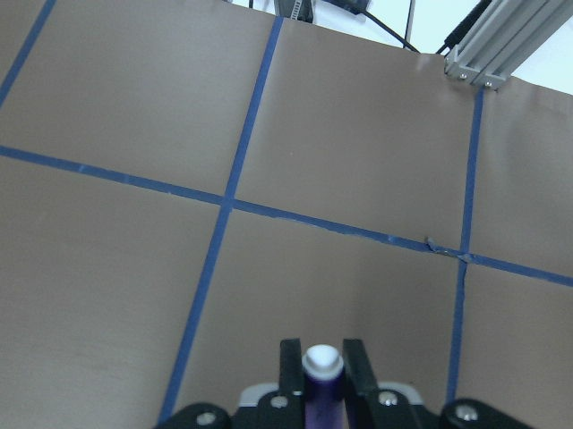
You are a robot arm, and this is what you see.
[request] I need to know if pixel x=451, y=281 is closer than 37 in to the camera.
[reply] yes
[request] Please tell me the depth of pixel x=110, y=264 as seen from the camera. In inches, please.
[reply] 14.6 in
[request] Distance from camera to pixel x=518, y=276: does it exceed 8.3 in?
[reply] yes
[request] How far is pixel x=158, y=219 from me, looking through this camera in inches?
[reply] 15.4 in
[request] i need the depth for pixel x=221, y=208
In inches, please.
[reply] 15.9 in
